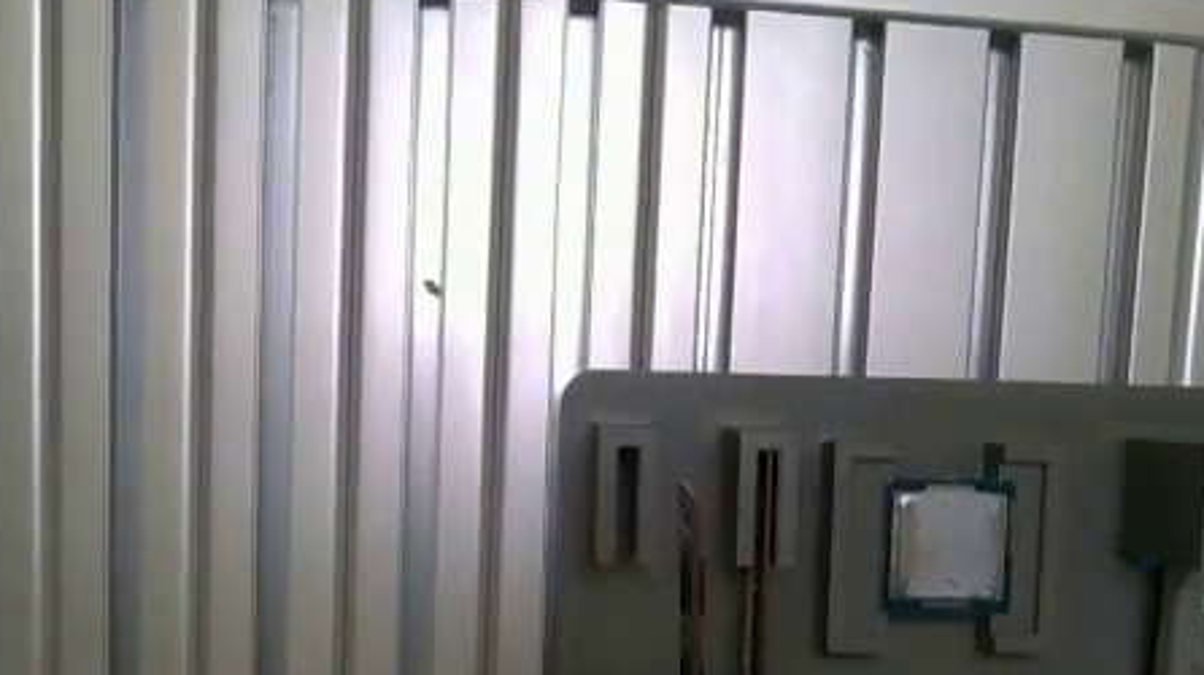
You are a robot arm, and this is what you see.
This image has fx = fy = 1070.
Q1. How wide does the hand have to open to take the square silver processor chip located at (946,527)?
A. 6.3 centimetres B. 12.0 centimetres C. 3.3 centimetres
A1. C. 3.3 centimetres

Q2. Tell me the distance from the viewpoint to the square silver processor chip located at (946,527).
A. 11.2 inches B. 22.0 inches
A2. A. 11.2 inches

